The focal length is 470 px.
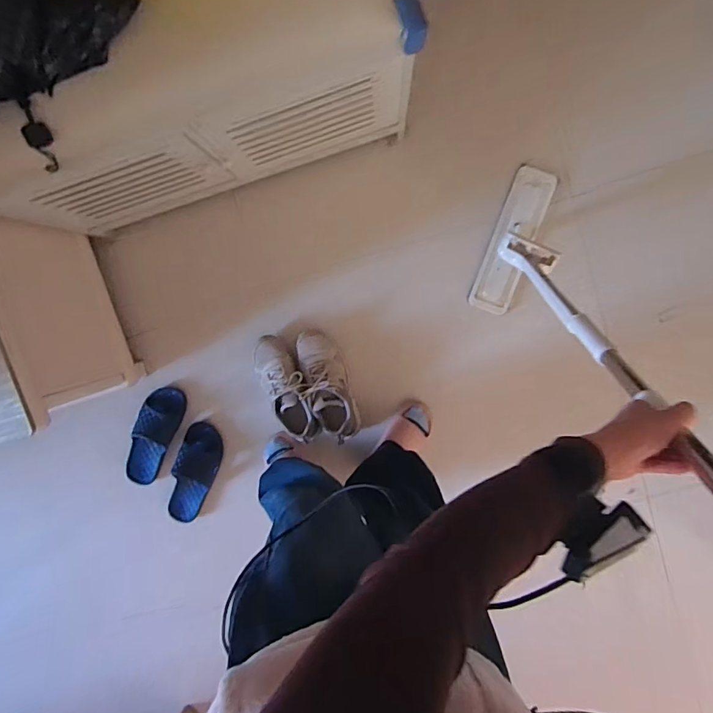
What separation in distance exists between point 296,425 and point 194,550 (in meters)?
1.21

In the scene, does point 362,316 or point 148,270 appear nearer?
point 148,270

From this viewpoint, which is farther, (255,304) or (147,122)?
(255,304)

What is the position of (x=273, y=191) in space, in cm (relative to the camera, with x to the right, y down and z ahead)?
(-21.0, -41.7, 118.9)

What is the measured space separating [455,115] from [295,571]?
1104mm

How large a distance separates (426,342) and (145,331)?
766mm

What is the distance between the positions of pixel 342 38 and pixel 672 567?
5.033 ft

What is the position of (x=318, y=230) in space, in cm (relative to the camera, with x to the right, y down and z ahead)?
(-10.3, -34.0, 126.9)

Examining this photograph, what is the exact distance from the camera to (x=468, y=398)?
138.0cm

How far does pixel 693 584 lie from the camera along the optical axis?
1.23 metres

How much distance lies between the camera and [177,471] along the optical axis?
4.024 ft

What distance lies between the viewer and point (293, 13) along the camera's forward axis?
95.9cm

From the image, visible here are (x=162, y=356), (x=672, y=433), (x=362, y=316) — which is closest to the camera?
(x=672, y=433)

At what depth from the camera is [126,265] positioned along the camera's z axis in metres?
1.15

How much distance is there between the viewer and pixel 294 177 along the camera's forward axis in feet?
3.89

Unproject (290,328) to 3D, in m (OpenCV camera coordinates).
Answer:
(-0.168, -0.071, 1.207)

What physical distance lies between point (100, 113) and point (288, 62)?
398 millimetres

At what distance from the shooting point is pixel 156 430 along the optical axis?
1.23 metres

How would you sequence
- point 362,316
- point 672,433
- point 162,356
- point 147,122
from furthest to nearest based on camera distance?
1. point 362,316
2. point 162,356
3. point 147,122
4. point 672,433

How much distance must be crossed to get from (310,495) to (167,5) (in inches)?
36.80

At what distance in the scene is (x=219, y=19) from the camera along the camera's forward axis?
92.2 cm

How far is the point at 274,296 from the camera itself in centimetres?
129.8

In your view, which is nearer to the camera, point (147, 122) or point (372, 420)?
point (147, 122)
